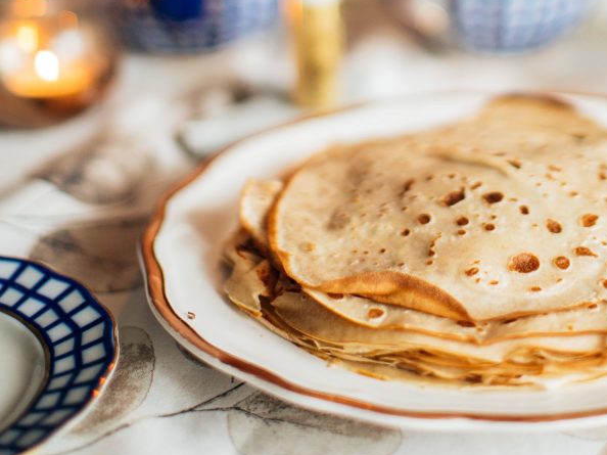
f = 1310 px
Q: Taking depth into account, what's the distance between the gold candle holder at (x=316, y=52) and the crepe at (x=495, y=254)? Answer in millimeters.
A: 255 millimeters
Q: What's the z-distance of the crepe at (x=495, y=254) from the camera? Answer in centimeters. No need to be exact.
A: 50 centimeters
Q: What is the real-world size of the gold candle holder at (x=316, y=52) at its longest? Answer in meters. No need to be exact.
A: 0.06 meters
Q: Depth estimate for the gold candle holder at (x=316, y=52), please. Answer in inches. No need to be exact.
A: 28 inches
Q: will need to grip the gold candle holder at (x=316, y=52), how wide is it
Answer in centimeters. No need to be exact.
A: 3 centimeters
